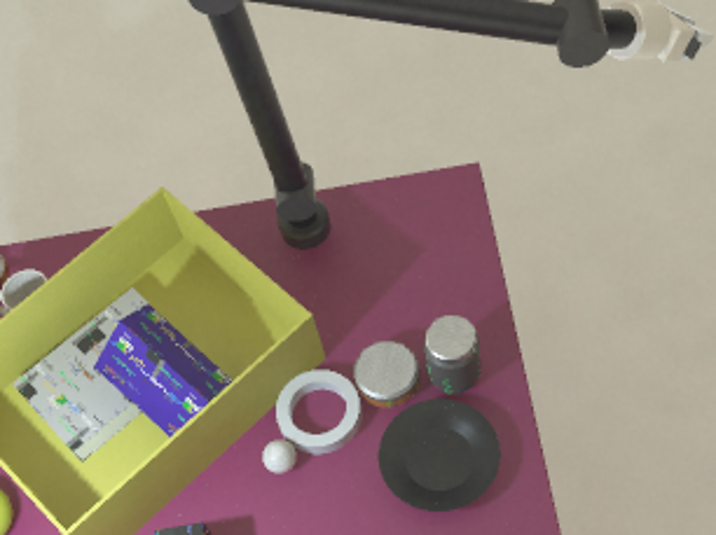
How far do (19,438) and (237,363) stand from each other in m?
0.307

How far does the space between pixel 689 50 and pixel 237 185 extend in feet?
5.009

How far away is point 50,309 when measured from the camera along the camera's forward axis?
5.148 ft

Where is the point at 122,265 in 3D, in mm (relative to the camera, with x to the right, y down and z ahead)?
(-326, -2, 1627)

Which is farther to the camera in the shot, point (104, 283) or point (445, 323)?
point (104, 283)

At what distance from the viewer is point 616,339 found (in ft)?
7.868

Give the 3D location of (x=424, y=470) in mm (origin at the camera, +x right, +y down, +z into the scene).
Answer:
(84, 258, 1458)

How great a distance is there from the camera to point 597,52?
126.9 centimetres

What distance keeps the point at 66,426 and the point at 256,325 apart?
0.285m

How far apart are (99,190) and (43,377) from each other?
1.266 m

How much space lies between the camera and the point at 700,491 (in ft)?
7.234

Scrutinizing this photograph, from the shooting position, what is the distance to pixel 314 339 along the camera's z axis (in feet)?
4.949

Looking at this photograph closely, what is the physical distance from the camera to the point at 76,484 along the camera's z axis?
1.507 metres

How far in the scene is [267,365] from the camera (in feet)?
4.782

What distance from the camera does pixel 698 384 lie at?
2324mm
